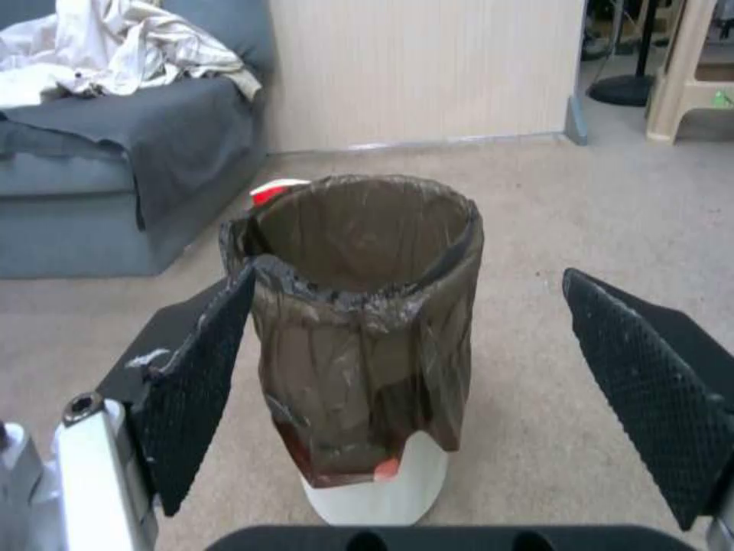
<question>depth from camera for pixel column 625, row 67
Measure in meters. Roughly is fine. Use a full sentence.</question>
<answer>Pixel column 625, row 67 is at a depth of 2.18 m.</answer>
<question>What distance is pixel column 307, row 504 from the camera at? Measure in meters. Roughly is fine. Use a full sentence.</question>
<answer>Pixel column 307, row 504 is at a depth of 0.44 m.</answer>
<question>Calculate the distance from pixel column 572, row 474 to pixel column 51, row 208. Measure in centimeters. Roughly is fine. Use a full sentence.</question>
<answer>The vector from pixel column 572, row 474 to pixel column 51, row 208 has a length of 106 cm.</answer>
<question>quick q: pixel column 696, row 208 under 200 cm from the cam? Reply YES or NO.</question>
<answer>YES</answer>
